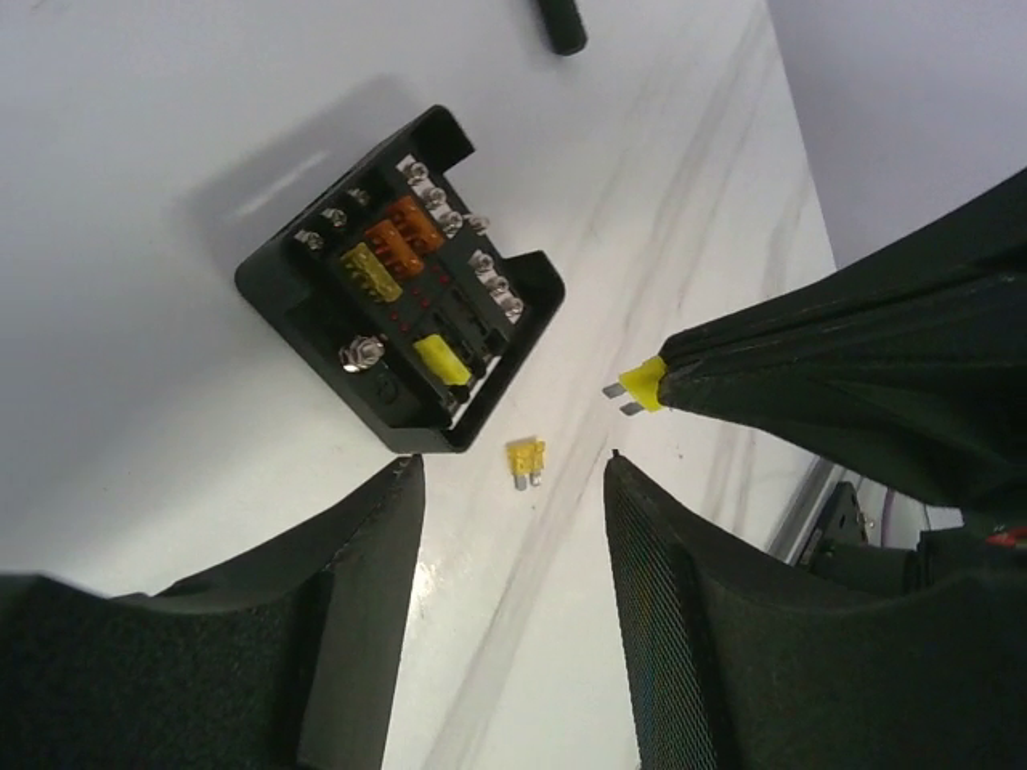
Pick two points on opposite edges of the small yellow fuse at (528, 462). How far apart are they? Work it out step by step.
Real size ≈ 2.0 cm
Endpoints: (523, 439), (534, 484)
Apparent size = √((534 - 523)² + (484 - 439)²) = 46 px
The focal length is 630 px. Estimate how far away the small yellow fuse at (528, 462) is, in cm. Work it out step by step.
Distance = focal length · real size / apparent size = 630 · 2.0 / 46 = 27.4 cm
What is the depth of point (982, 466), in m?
0.14
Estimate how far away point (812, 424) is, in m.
0.16
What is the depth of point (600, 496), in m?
0.30
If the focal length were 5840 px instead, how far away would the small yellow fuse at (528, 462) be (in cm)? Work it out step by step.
Distance = focal length · real size / apparent size = 5840 · 2.0 / 46 = 253.9 cm
